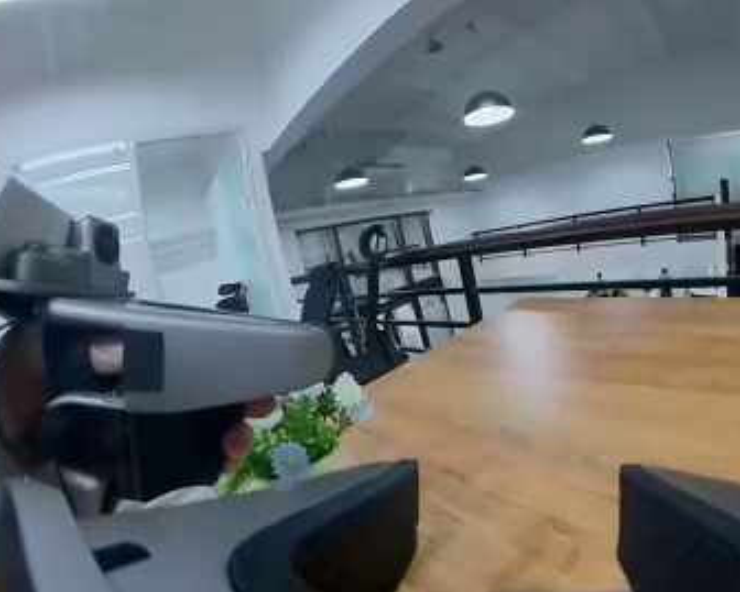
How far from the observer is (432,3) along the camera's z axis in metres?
1.26

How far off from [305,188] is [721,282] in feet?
19.00

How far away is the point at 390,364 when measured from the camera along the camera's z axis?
1702mm

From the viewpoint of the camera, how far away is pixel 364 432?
0.54 metres

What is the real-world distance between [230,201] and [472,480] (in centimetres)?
382.2

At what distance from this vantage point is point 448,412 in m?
0.51

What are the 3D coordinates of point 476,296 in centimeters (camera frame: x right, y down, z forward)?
(47.8, -0.2, 146.4)

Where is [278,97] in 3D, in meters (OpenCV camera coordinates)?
(-0.844, -1.600, 2.687)

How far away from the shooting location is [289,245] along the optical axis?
5.93 metres

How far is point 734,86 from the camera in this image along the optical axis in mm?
2264

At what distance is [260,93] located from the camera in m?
3.03

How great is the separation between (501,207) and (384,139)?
8.432ft

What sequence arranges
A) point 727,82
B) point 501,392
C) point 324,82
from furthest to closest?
1. point 727,82
2. point 324,82
3. point 501,392

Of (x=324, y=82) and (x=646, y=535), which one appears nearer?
(x=646, y=535)

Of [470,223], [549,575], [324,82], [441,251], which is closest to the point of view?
[549,575]

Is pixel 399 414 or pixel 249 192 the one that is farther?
pixel 249 192

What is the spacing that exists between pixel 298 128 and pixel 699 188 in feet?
17.84

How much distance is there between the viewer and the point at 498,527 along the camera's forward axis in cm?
26.3

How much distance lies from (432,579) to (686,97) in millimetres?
6055

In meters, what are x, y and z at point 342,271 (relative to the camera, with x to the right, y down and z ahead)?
(-0.186, -0.162, 2.338)

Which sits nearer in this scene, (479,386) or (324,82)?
(479,386)

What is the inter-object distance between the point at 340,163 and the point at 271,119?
2.93m

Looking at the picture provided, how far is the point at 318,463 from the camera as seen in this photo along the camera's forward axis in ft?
1.17
